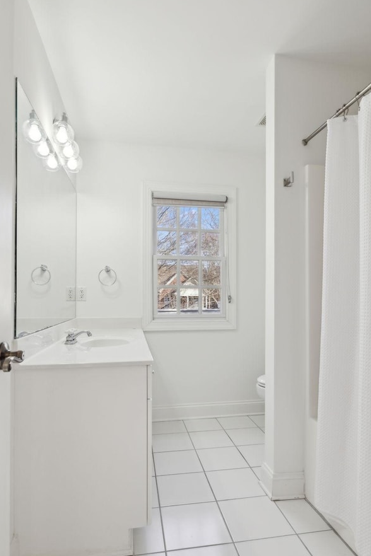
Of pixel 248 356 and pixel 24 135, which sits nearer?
pixel 24 135

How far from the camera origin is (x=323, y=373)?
148 centimetres

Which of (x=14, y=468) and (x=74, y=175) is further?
(x=74, y=175)

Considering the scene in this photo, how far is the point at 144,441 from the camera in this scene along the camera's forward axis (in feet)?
4.78

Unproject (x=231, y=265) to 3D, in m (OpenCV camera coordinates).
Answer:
(0.43, -0.11, 3.10)

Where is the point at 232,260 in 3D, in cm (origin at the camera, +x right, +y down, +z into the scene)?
(43, -16, 310)

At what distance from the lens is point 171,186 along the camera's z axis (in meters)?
2.98

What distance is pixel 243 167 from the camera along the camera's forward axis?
3.13 meters

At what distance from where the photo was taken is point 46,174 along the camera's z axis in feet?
6.08

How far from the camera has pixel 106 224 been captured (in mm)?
2873

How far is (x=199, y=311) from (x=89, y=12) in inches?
88.4

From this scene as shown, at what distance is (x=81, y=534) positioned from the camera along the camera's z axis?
55.5 inches

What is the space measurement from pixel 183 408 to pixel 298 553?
159cm

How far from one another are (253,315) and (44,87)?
236 centimetres

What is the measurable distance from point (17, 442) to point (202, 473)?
119cm

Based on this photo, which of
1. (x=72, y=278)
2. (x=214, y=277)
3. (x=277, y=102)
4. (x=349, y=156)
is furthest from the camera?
(x=214, y=277)

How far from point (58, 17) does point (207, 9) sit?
27.9 inches

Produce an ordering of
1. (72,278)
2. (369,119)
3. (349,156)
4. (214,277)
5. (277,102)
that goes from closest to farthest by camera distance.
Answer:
(369,119) < (349,156) < (277,102) < (72,278) < (214,277)

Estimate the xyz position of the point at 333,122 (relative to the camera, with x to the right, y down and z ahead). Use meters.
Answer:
(0.68, -0.71, 1.55)

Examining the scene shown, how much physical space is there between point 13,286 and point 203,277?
196 centimetres

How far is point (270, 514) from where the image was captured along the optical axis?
5.54 feet

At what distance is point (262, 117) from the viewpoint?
2534 mm
